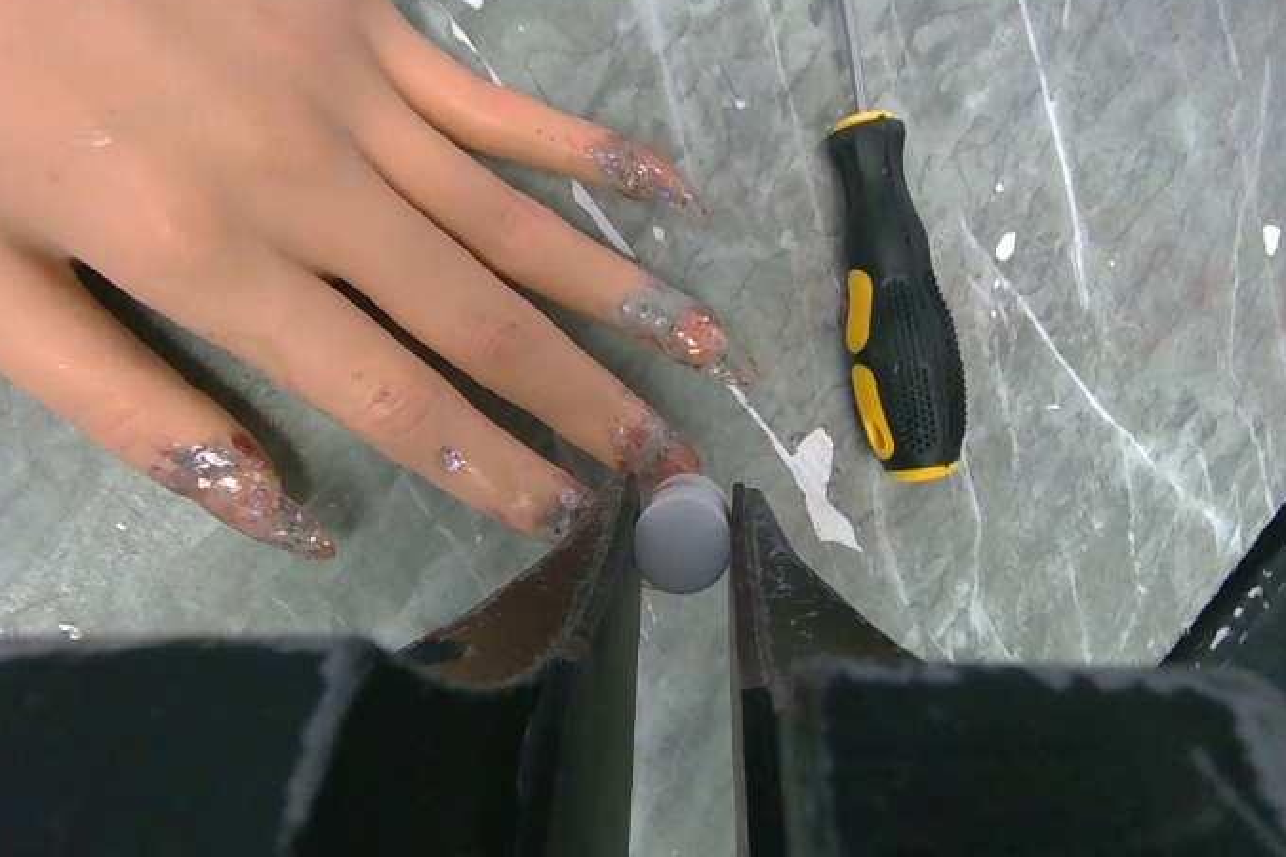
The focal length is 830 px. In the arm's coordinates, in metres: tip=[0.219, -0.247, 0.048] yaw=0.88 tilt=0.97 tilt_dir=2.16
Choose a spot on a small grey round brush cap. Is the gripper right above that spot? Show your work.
Small grey round brush cap: at (683, 536)
Where the gripper would land: (636, 485)
Error right in the image ≈ -0.010 m (measured in the arm's xy plane; from this camera angle, the point appears right of the landing spot)
Error up in the image ≈ -0.003 m
Image right, in the arm's axes = (cos(yaw), sin(yaw)) = (cos(0.88), sin(0.88)) = (0.637, 0.771)
Image up, in the arm's axes = (-sin(yaw), cos(yaw)) = (-0.771, 0.637)
Move = error right * image right + error up * image up = -0.010 * (0.637, 0.771) + (-0.003) * (-0.771, 0.637) = (-0.004, -0.010) m
New position = tip + move = (0.219, -0.247) + (-0.004, -0.010) = (0.215, -0.257) m
Length of the move = sqrt((-0.004)^2 + (-0.010)^2) = 0.011 m
Lined up (within 0.02 m)? 0.011 < 0.02, so yes
